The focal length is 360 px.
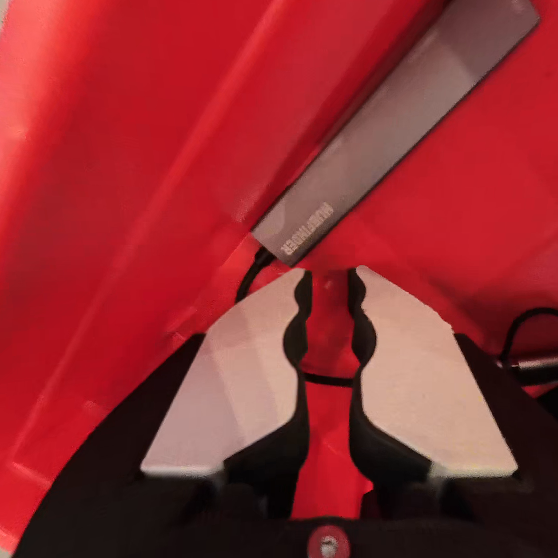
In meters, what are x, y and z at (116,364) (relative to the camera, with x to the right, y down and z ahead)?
(-0.053, 0.029, 0.129)

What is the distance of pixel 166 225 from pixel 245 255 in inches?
2.41

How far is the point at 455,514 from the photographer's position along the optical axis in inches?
2.16

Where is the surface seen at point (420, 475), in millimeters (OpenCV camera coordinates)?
(25, 35, 59)

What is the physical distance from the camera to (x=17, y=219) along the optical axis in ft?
0.19

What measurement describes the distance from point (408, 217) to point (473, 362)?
0.07 m

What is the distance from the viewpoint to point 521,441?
0.06 meters

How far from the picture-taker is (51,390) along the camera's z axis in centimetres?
10.7

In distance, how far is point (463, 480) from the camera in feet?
0.18

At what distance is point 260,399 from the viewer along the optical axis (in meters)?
0.08

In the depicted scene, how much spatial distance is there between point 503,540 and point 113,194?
8.2cm

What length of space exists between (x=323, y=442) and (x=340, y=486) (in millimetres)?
23

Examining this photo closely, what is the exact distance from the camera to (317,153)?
0.397 ft

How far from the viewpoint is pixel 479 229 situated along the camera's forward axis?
120 millimetres

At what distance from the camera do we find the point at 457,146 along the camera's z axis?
0.368 feet

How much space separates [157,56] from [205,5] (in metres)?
0.01

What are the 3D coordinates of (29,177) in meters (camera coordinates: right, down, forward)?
(-0.031, -0.013, 0.052)
